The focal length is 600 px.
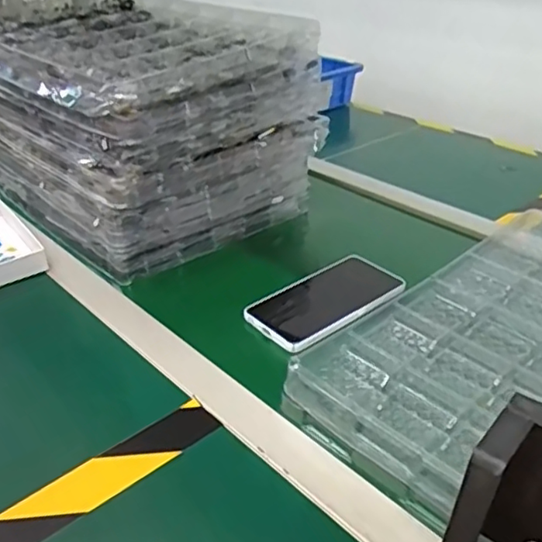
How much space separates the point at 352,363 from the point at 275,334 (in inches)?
3.62

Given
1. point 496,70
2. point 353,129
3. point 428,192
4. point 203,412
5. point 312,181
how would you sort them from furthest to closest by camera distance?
point 496,70 > point 353,129 > point 428,192 > point 312,181 > point 203,412

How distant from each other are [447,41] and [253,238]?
4.565 ft

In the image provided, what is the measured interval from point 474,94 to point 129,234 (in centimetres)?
165.8

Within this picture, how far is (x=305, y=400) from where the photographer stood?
0.48 metres

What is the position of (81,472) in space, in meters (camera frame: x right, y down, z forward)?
(-0.136, 0.144, 0.418)

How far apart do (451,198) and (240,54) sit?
0.46 m

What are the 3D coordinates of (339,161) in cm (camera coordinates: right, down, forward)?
(11.2, -18.0, 100.0)

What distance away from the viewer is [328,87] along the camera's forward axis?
3.856 ft

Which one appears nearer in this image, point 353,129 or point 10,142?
point 10,142

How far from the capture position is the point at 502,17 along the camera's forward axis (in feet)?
5.81

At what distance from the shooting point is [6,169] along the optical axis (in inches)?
31.62

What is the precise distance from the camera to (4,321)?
0.60 m

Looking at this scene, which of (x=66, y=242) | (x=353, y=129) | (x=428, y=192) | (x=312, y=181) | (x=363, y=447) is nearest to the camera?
(x=363, y=447)

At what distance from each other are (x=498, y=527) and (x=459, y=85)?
6.359 ft

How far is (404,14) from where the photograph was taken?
1.76m

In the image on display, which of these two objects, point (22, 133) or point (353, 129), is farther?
point (353, 129)

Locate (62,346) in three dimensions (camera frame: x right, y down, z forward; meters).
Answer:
(-0.203, 0.074, 0.571)

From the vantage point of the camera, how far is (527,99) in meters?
1.96

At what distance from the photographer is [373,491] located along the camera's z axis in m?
0.42

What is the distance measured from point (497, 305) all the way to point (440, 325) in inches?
2.85

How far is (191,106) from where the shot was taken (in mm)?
640

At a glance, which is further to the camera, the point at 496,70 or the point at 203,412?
the point at 496,70
